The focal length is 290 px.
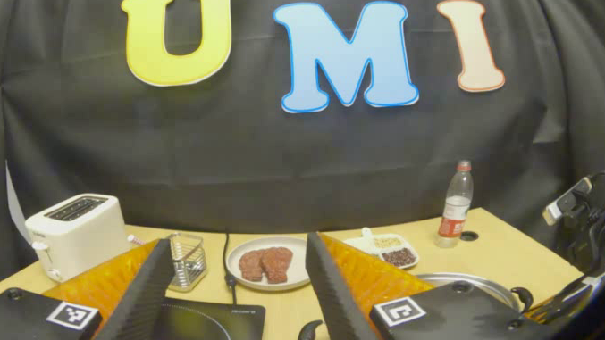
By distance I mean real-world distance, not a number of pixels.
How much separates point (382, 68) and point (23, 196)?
1.280m

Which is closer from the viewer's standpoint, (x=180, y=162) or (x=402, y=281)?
(x=402, y=281)

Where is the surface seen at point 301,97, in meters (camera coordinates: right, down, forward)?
(0.001, -0.213, 0.729)

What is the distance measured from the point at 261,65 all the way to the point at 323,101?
196 mm

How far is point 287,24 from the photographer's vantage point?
0.671 meters

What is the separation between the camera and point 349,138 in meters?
0.764

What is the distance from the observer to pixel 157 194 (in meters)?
0.749

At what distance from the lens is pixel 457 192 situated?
2.065 feet

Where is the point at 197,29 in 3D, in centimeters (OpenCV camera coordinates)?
(-27.6, -43.9, 65.6)

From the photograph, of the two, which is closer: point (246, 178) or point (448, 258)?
point (448, 258)

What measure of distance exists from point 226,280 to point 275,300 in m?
0.110

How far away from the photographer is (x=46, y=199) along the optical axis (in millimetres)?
679

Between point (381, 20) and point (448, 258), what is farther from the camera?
point (381, 20)

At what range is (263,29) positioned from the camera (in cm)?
67.7

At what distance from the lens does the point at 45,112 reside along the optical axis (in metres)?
0.611

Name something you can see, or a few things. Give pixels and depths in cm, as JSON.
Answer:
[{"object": "toaster", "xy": [76, 232], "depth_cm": 41.1}]

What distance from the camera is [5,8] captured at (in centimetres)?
42.3

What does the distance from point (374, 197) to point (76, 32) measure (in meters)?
1.088
